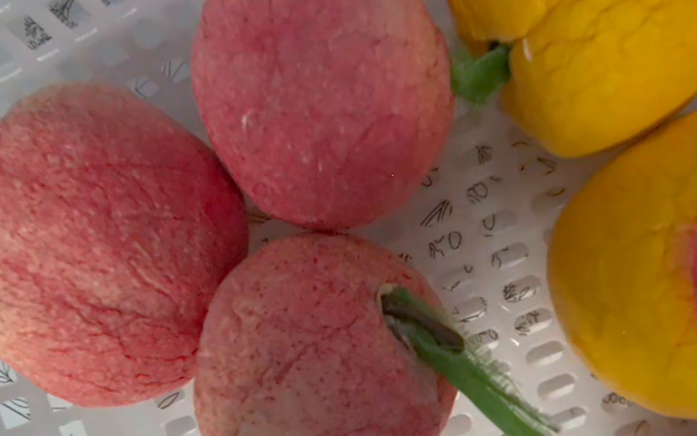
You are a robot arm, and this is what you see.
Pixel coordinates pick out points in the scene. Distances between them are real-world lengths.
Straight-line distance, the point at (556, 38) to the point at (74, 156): ten centimetres.
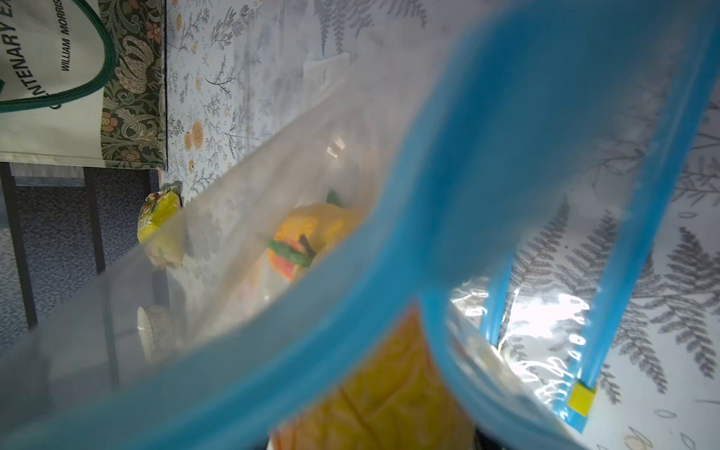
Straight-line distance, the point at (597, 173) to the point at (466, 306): ten centimetres.
